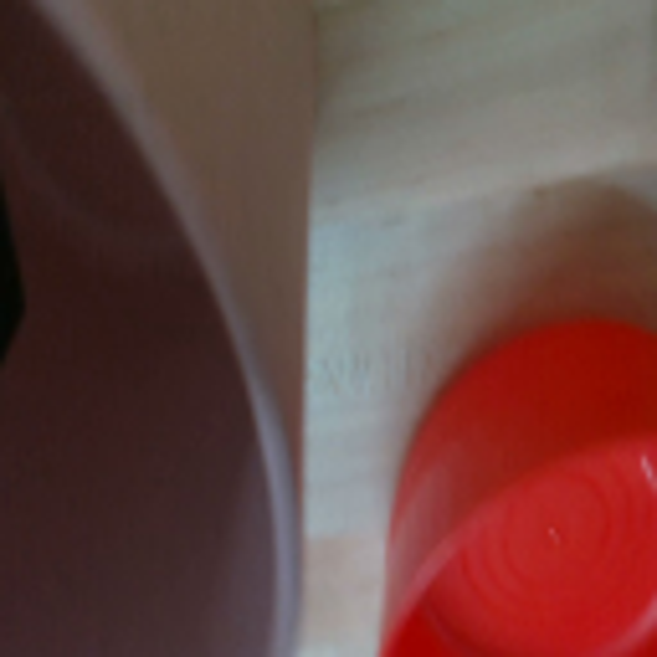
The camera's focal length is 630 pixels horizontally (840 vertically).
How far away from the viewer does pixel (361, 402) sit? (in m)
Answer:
approximately 0.160 m
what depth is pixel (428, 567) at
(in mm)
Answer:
approximately 136 mm
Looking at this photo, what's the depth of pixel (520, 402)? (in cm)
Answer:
approximately 14.1 cm
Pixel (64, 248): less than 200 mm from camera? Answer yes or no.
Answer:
yes
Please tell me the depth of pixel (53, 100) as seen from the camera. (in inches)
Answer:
approximately 5.1 in
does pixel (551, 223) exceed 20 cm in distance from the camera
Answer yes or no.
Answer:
no
